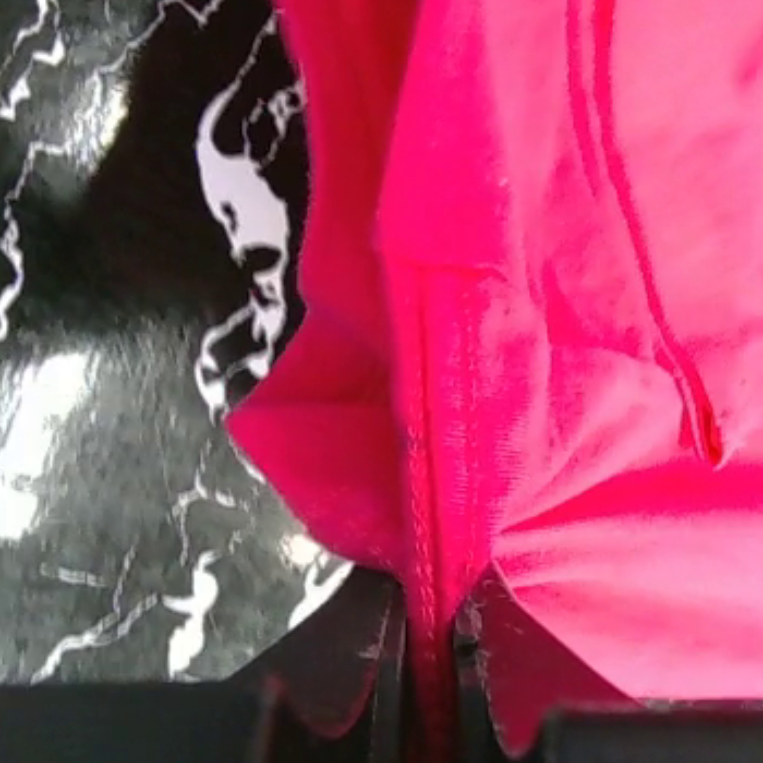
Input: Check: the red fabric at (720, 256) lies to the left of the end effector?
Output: no
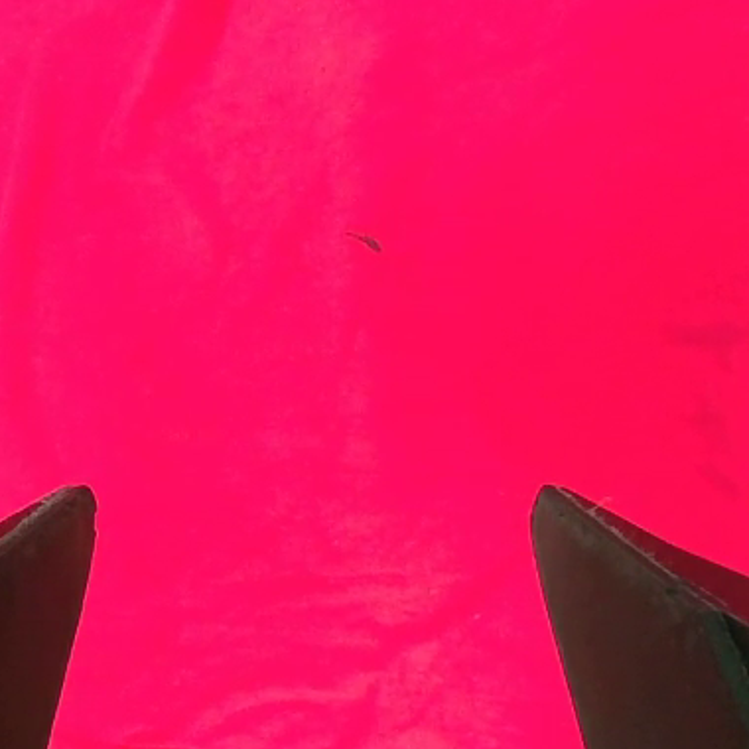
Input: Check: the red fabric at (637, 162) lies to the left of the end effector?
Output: no
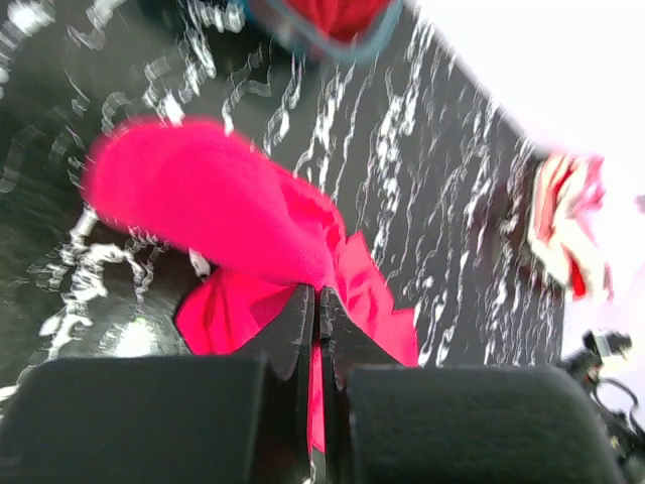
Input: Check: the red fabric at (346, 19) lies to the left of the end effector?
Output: no
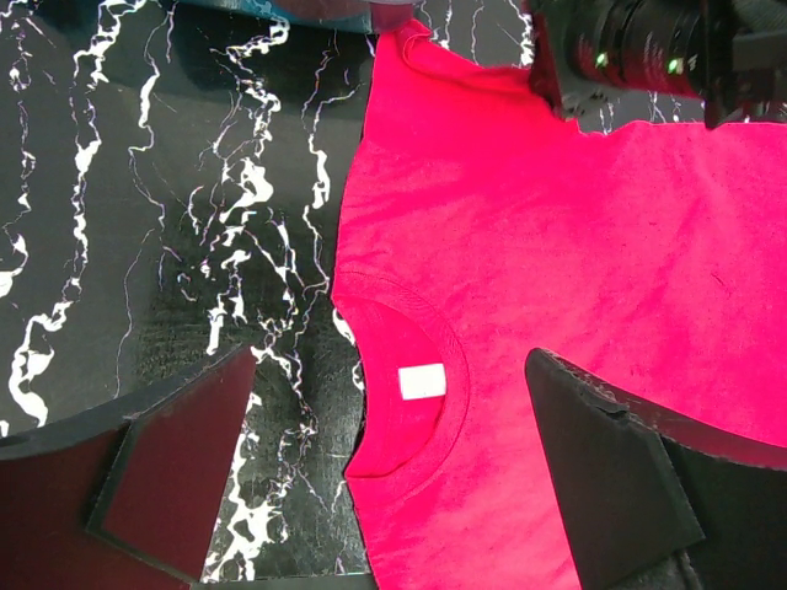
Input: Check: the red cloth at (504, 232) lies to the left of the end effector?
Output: no
